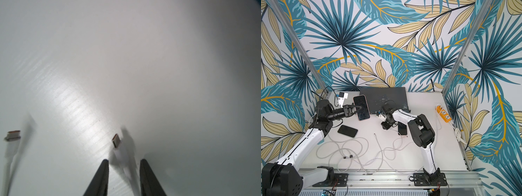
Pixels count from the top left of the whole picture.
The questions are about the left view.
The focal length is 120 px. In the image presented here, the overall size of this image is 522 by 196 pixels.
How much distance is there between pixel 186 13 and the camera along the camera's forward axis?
8.1 cm

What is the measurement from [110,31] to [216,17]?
7.1 cm

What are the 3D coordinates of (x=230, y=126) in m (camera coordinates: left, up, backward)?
(-0.070, -0.019, -0.087)

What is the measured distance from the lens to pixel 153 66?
0.086 meters

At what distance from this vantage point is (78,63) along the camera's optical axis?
9.1 cm

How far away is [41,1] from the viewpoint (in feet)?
0.288

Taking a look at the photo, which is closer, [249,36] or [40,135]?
[249,36]

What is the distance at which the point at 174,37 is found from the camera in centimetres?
8.3

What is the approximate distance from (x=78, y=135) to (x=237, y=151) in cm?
12.1

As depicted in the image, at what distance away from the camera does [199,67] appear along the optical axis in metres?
0.084

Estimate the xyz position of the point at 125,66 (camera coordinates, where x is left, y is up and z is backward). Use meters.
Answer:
(0.004, 0.022, -0.088)

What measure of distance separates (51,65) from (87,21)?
0.146ft

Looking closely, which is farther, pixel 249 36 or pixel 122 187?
pixel 122 187

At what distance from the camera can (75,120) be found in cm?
9.7

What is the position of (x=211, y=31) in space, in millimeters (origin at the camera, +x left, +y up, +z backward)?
(-53, 41, -81)

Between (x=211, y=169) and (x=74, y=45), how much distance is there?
0.136 meters

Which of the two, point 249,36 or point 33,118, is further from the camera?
point 33,118

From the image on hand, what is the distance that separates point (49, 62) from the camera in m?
0.093

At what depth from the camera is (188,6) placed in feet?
0.263

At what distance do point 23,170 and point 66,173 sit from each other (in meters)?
0.047
